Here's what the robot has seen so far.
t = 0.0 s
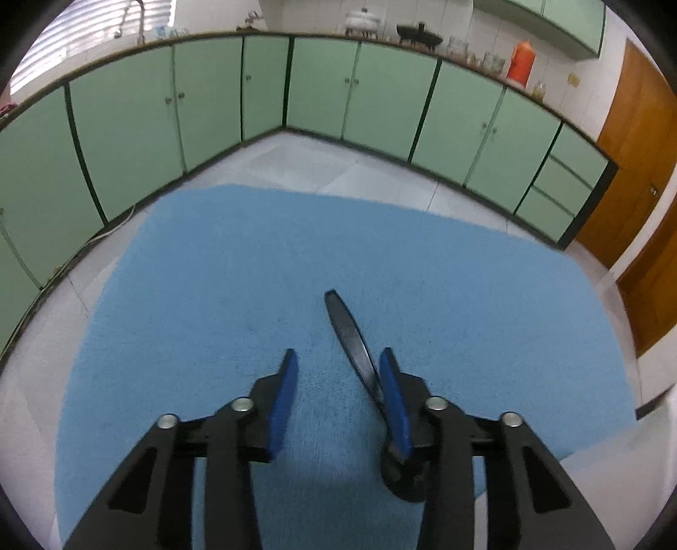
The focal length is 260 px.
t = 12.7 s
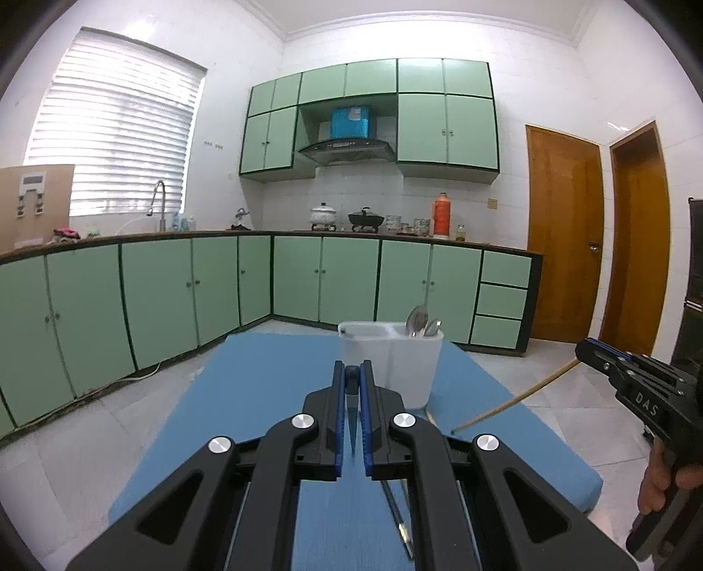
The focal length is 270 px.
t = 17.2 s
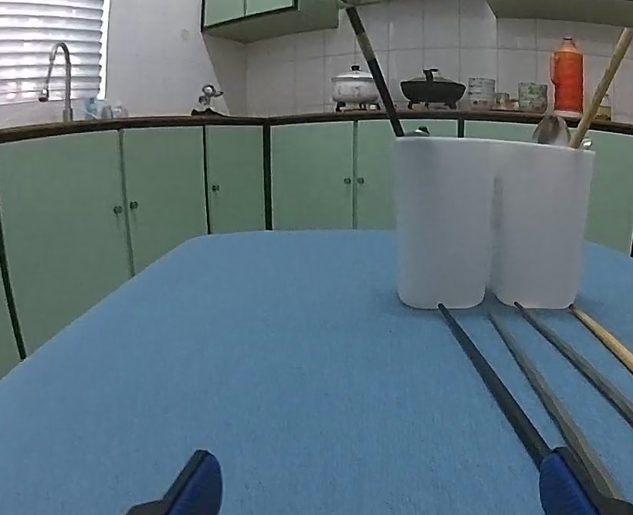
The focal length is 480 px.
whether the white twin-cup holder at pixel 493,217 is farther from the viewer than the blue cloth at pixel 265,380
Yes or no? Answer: Yes
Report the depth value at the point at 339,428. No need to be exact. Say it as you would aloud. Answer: Nineteen centimetres
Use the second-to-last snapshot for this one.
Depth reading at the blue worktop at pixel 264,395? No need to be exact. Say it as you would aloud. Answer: Forty centimetres
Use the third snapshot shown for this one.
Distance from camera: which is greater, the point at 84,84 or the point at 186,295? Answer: The point at 84,84
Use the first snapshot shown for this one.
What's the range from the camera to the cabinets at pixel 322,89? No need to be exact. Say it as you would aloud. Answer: One hundred twenty-nine centimetres
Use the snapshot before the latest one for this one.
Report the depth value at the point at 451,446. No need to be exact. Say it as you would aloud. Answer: Seven centimetres
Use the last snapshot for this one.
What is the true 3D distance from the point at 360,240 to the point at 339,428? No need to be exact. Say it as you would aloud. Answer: Forty centimetres
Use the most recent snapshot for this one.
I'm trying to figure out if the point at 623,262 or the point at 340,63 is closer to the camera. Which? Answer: The point at 623,262
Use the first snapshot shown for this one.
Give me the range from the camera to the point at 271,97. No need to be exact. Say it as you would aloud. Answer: One hundred thirty centimetres
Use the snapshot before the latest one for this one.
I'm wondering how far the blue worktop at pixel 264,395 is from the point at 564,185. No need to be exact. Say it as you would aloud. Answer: Two hundred seventy-five centimetres
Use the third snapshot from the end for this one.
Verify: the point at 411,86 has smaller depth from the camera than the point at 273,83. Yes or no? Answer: Yes
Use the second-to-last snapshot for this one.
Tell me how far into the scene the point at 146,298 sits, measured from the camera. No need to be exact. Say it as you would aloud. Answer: One hundred thirteen centimetres
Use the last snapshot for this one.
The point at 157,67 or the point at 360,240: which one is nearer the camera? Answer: The point at 360,240
